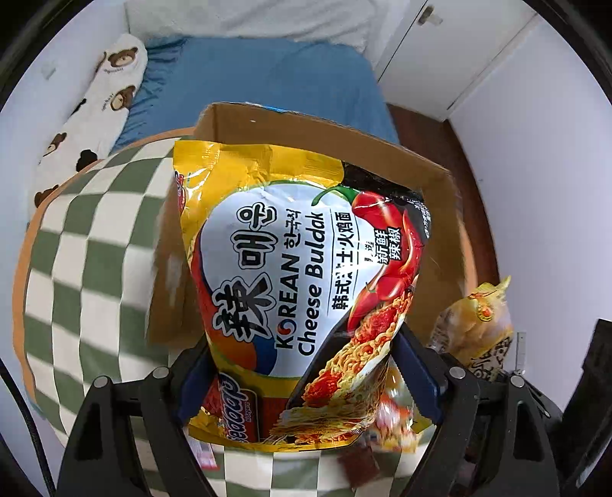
**Question:** Is the separation between point column 463, row 185 and the camera under 790 millimeters? True or false?
**Answer:** False.

**Question:** What's the camera's distance to point column 134, row 378? A rough figure will do.
**Answer:** 196 millimeters.

**Question:** How far is point column 424, row 140 from me, looking through this camera? A rough figure will do.
**Answer:** 1577 millimeters.

**Question:** How far back from the lens is point column 268, row 344? A rough figure will do.
**Answer:** 78 millimeters.

**Question:** How far away from the viewer does point column 340, row 343 sit? A rough figure will do.
**Answer:** 83 millimeters.

